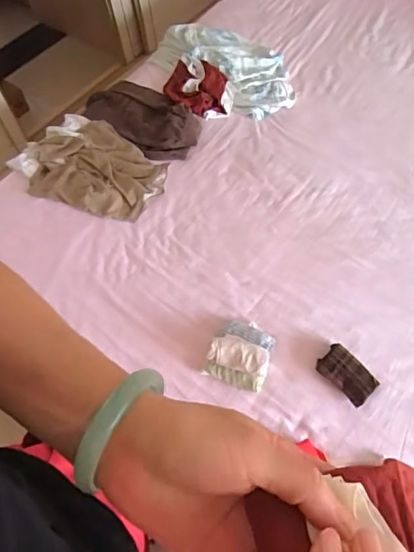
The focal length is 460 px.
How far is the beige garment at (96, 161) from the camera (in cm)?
117.4
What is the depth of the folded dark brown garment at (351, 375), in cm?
85.9
